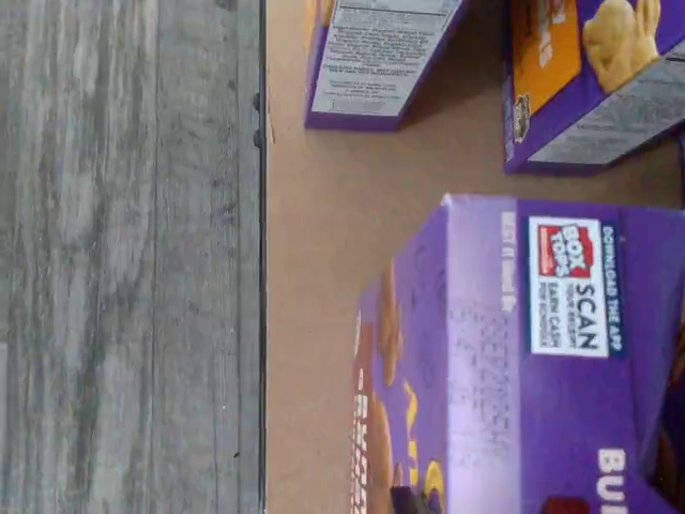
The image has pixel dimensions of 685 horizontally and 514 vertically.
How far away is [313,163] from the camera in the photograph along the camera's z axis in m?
0.322

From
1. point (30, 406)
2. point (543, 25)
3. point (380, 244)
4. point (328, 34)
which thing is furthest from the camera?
point (30, 406)

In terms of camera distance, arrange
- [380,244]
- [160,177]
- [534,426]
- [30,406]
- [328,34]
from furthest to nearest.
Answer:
1. [160,177]
2. [30,406]
3. [380,244]
4. [328,34]
5. [534,426]

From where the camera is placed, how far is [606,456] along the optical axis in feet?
0.360

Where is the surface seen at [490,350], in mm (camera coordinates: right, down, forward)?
(25, 15, 115)

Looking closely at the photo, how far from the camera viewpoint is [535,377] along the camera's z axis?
11.2 cm

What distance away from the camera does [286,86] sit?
32.7 cm

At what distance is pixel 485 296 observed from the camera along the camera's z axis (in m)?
0.116

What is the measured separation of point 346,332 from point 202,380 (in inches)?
4.06

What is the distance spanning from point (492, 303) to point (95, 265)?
30.3 centimetres

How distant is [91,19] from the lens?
387mm

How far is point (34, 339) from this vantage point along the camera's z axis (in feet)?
1.166

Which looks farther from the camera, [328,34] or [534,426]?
[328,34]

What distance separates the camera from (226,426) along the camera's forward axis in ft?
1.193

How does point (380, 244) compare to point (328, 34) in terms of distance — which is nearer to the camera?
point (328, 34)

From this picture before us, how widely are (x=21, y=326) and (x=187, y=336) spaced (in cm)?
8.8

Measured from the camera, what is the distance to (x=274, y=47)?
1.084 ft

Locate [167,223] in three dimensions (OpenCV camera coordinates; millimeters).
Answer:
(-107, -26, 376)

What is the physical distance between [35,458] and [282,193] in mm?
195

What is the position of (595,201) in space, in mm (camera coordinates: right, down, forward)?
(131, -36, 348)

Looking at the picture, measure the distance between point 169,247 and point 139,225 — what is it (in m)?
0.021

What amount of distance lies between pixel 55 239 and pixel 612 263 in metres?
0.328

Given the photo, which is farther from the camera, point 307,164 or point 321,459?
point 307,164
